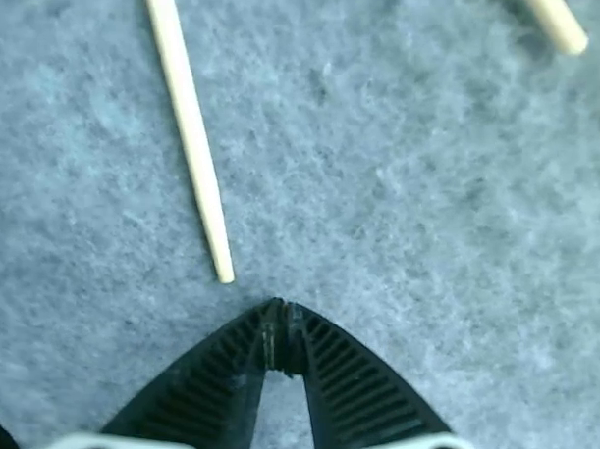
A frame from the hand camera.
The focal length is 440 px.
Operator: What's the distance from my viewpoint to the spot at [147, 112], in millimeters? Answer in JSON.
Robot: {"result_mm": 108}
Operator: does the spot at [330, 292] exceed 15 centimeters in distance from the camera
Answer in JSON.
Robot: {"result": false}
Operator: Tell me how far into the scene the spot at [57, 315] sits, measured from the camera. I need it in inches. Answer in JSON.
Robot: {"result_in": 4.9}
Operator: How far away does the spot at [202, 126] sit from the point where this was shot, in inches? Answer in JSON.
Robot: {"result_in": 4.3}
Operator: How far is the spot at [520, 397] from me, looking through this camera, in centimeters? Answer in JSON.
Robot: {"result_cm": 13.1}
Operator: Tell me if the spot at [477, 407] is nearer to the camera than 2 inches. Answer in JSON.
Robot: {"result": false}
